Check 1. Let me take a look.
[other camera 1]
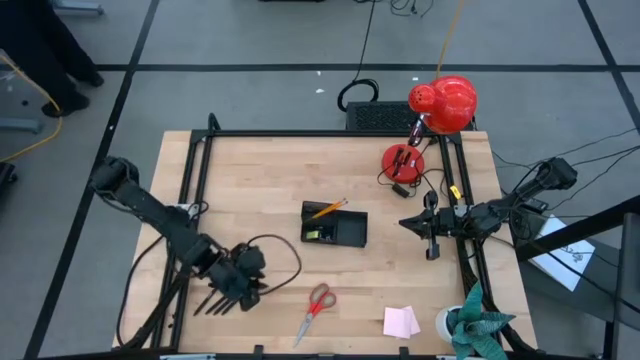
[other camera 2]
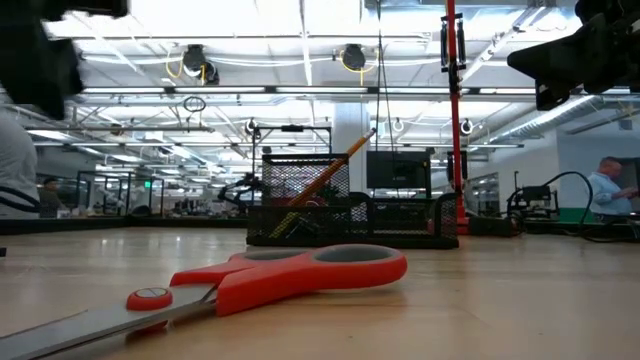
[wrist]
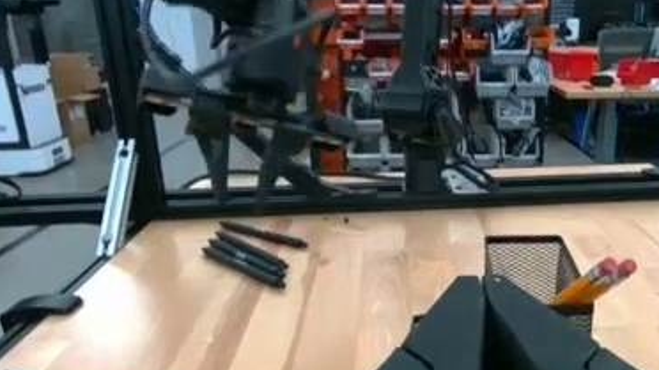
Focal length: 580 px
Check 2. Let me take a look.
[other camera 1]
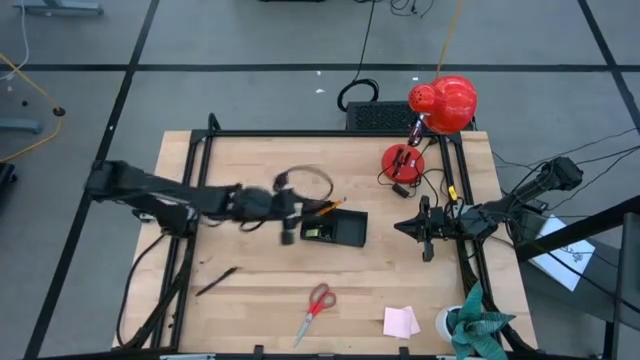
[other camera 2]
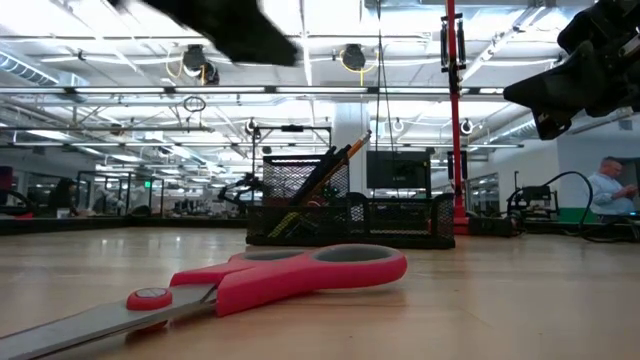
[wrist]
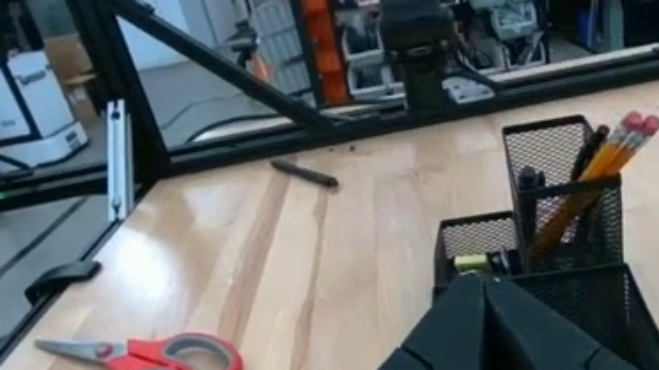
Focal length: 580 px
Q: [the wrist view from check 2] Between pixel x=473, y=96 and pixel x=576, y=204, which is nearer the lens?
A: Pixel x=576, y=204.
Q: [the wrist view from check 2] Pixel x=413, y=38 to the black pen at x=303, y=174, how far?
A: About 8.2 inches.
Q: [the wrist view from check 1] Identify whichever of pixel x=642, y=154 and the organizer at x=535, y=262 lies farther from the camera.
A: Looks like pixel x=642, y=154.
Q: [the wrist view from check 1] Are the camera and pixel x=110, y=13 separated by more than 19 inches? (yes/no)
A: Yes
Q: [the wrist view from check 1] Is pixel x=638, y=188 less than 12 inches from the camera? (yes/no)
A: No
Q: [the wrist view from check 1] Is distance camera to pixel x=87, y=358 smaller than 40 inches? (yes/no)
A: Yes
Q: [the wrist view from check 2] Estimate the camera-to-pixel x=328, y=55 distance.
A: It's roughly 89.4 inches from the lens.
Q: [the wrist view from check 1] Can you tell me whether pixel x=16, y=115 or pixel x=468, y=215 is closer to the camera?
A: Should be pixel x=468, y=215.
